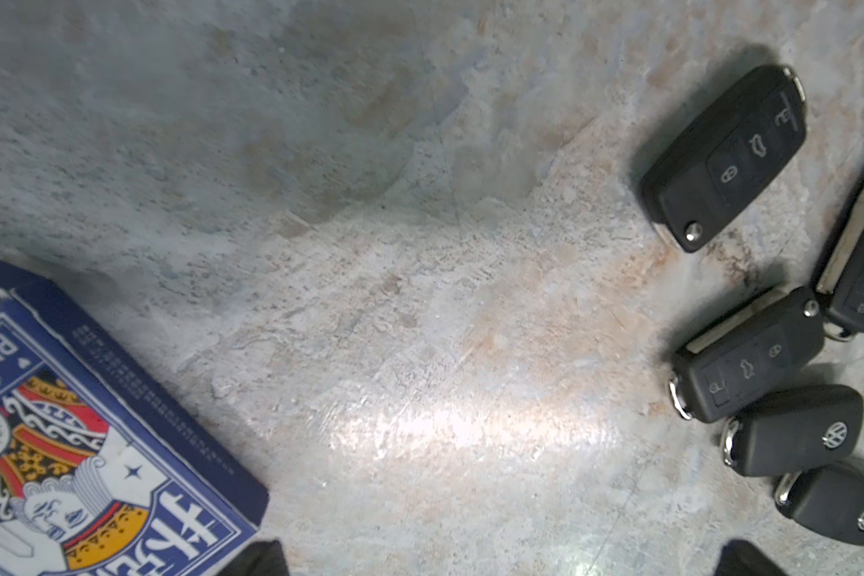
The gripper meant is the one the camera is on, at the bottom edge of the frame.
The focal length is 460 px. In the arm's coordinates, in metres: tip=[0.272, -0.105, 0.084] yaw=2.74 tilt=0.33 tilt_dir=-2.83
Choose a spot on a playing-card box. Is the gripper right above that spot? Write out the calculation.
Playing-card box: at (38, 472)
Going straight down, the gripper lands at: (443, 394)
Gap right in the picture ≈ -0.111 m
Gap up in the picture ≈ 0.002 m
Picture right, in the arm's axes = (cos(yaw), sin(yaw)) = (cos(2.74), sin(2.74)) = (-0.920, 0.391)
Picture up, in the arm's axes = (-sin(yaw), cos(yaw)) = (-0.391, -0.920)
Move = gap right × picture right + gap up × picture up = -0.111 × (-0.920, 0.391) + 0.002 × (-0.391, -0.920) = (0.101, -0.045) m
Target = tip + move = (0.272, -0.105) + (0.101, -0.045) = (0.373, -0.150) m
Distance to move = √(0.101² + (-0.045)²) = 0.111 m
Lined up (within 0.02 m)? 0.111 ≥ 0.02, so no
